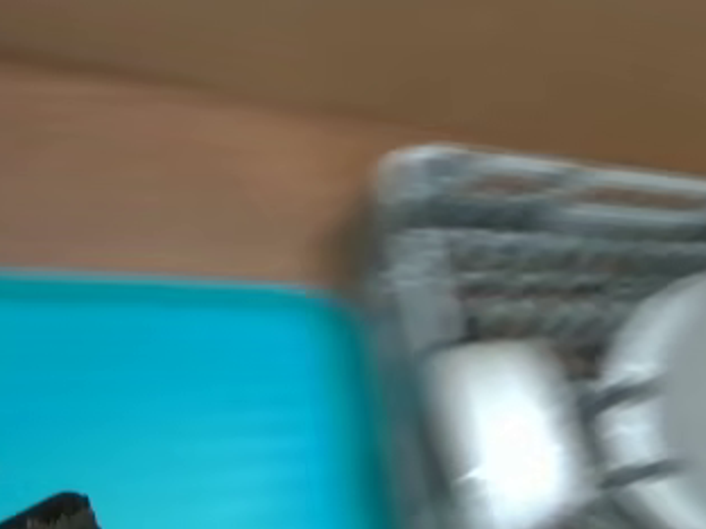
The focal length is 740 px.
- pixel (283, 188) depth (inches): 20.8
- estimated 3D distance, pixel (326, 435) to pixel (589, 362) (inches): 8.1
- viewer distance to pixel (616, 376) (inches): 20.0
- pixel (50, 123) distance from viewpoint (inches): 19.6
